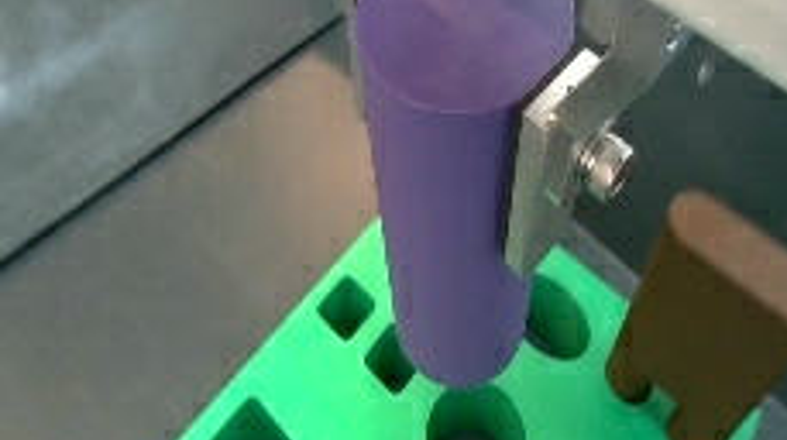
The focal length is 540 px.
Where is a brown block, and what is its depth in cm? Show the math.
Location: (719, 314)
Edges: (661, 387), (767, 239)
Size in the image = sqrt((767 - 661)^2 + (387 - 239)^2) = 182 px
Actual size: about 7.6 cm
Distance from the camera = focal length * actual size / size in the image = 540 * 7.6 / 182 = 22.5 cm
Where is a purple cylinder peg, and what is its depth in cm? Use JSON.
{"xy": [455, 29], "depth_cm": 11.7}
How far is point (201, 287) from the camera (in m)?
0.38
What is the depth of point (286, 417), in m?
0.29
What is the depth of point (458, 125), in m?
0.11
